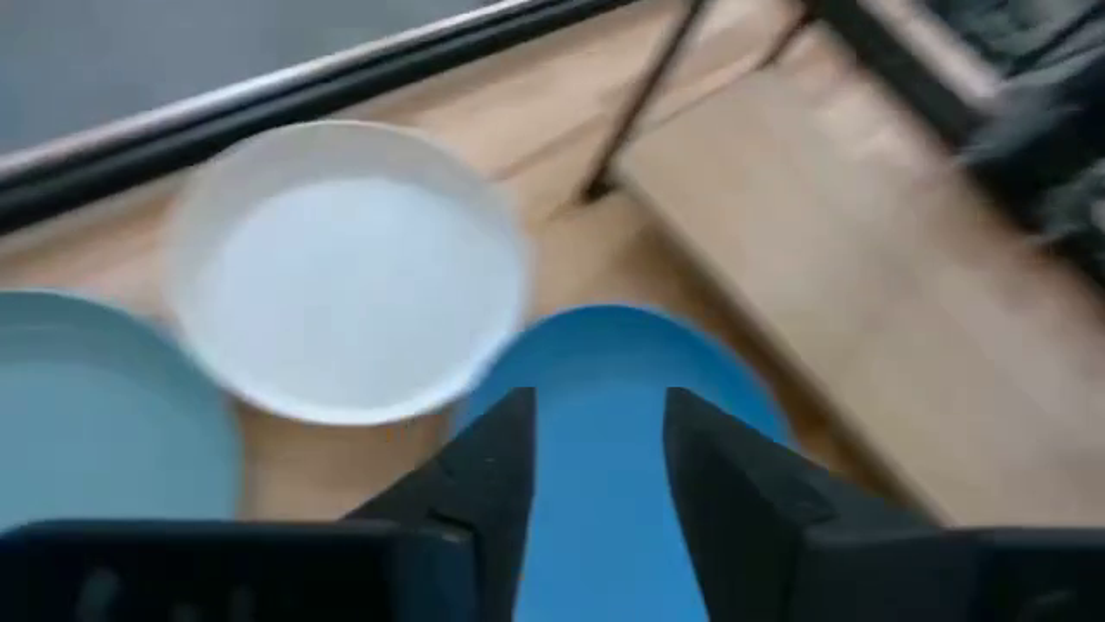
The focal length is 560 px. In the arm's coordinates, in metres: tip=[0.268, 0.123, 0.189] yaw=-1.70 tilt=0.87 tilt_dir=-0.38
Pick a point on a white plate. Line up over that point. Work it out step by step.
White plate: at (346, 268)
Going straight down, the gripper lands at: (461, 533)
Error right in the picture ≈ -0.080 m
Error up in the picture ≈ 0.139 m
Picture right, in the arm's axes = (cos(yaw), sin(yaw)) = (cos(-1.70), sin(-1.70)) = (-0.129, -0.992)
Picture up, in the arm's axes = (-sin(yaw), cos(yaw)) = (0.992, -0.129)
Move = error right × picture right + error up × picture up = -0.080 × (-0.129, -0.992) + 0.139 × (0.992, -0.129) = (0.148, 0.061) m
Goal = tip + move = (0.268, 0.123) + (0.148, 0.061) = (0.416, 0.184) m
Distance to move = √(0.148² + 0.061²) = 0.160 m
Lined up before the move (within 0.02 m)? 0.160 ≥ 0.02, so no
